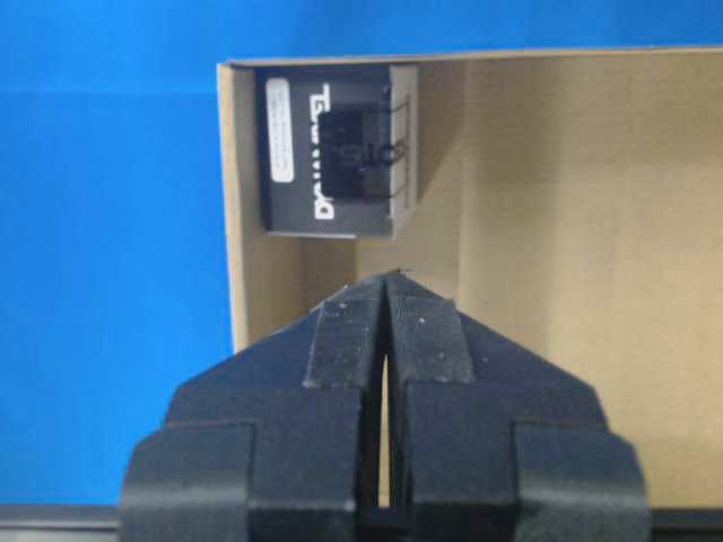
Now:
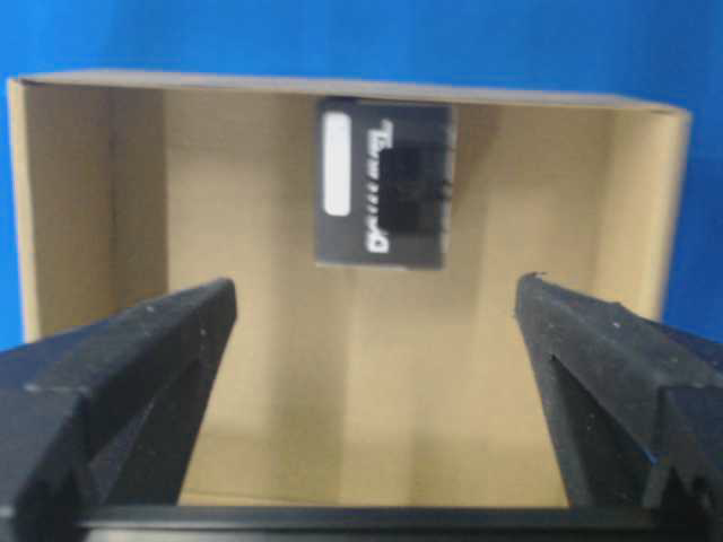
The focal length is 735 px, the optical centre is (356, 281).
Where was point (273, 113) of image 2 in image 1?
[468, 93]
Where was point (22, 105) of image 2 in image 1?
[230, 88]
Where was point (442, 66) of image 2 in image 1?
[655, 27]
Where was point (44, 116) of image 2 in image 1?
[249, 105]
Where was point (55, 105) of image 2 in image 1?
[258, 95]
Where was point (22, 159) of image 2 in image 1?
[231, 148]
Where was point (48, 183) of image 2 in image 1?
[252, 173]
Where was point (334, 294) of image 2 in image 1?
[534, 282]
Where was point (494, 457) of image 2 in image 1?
[717, 461]
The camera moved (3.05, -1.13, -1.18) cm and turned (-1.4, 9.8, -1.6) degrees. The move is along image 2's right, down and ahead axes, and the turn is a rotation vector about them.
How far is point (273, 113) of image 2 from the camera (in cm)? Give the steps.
Match in image 1: (468, 93)
Lens distortion: small
With the camera's turn undone = (468, 93) rotated by (1.4, -9.8, 1.6) degrees = (347, 78)
Shift in x = 347 - 273 = 74 px
Pixels from centre = 347 - 356 = -9 px
Depth = (focal length * move right - pixels from centre * move ahead) / shift = (735 * 3.05 - (-9) * (-1.18)) / 74 = (2241.75 - 10.62) / 74 = 2231.13 / 74 = 30.2 cm
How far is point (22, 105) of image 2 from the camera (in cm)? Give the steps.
Match in image 1: (230, 88)
Lens distortion: small
With the camera's turn undone = (230, 88) rotated by (1.4, -9.8, 1.6) degrees = (100, 54)
Shift in x = 100 - 22 = 78 px
Pixels from centre = 100 - 356 = -256 px
Depth = (focal length * move right - pixels from centre * move ahead) / shift = (735 * 3.05 - (-256) * (-1.18)) / 78 = (2241.75 - 302.08) / 78 = 1939.67 / 78 = 24.9 cm
